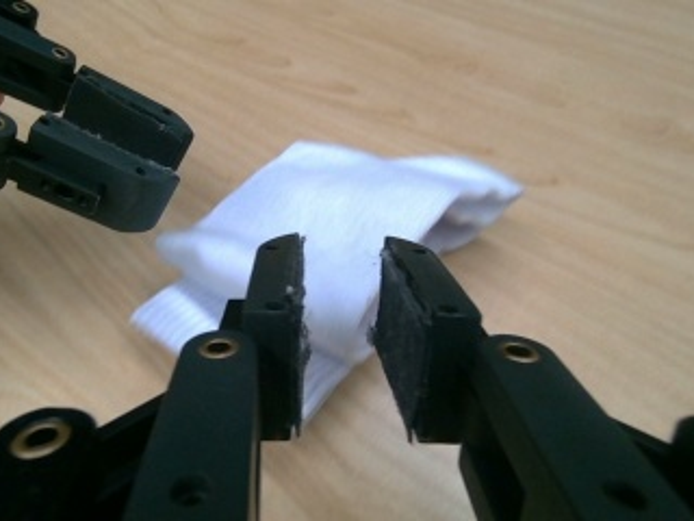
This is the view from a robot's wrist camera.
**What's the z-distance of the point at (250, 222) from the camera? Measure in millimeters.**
169

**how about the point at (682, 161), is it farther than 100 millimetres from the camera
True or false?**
True.

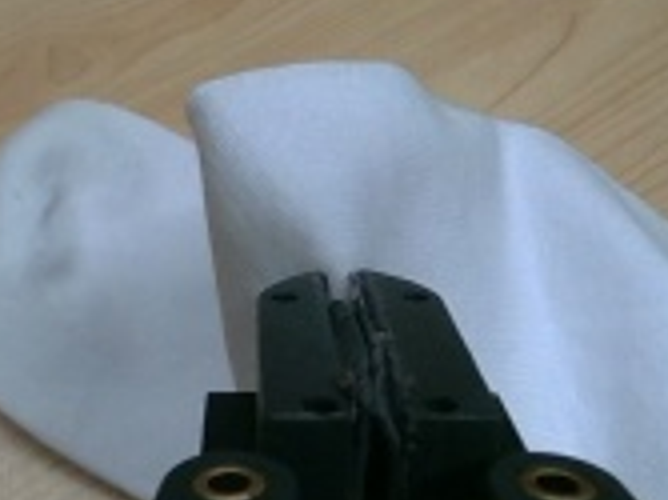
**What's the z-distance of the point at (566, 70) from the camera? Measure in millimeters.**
264

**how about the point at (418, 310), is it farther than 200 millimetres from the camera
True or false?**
False.

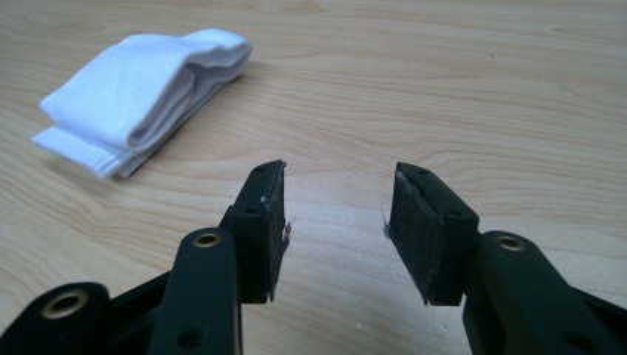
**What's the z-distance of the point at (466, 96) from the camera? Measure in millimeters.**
192

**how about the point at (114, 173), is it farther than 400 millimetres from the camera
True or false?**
False.

